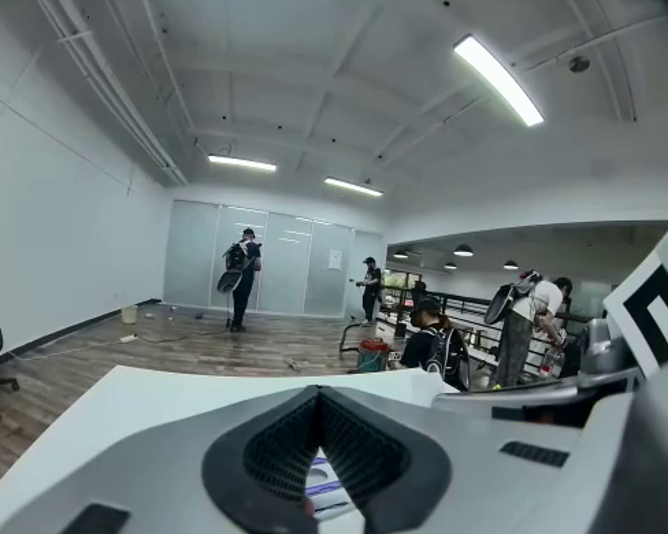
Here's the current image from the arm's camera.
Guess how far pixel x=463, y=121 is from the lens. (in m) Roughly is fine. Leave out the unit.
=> 2.62
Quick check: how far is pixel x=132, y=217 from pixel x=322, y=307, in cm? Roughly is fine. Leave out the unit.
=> 421
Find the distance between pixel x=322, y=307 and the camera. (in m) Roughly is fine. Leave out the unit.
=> 4.74
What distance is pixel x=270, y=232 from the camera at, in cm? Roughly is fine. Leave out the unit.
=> 439
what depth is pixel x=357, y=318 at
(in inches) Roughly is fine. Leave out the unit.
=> 200
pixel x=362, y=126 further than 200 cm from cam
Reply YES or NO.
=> YES.
